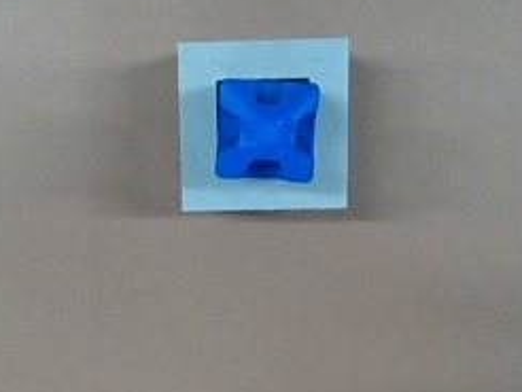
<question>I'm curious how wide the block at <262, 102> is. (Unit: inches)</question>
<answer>Around 3.5 inches</answer>
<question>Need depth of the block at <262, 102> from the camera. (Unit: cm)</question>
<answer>Around 42.3 centimeters</answer>
